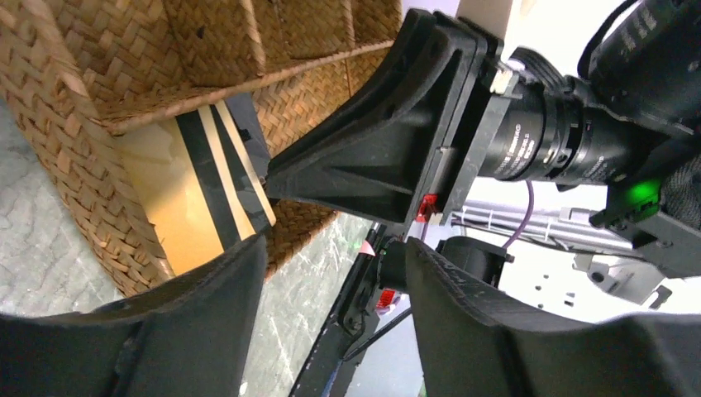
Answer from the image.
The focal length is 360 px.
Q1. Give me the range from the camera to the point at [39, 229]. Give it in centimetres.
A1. 15.7 centimetres

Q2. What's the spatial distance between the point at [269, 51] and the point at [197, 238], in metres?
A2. 0.146 metres

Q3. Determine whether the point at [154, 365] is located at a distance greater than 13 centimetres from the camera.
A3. no

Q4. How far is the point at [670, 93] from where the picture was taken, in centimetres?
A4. 15.3 centimetres

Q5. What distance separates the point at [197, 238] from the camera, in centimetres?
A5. 17.7 centimetres

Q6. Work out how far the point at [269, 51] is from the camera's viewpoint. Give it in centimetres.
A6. 25.2 centimetres

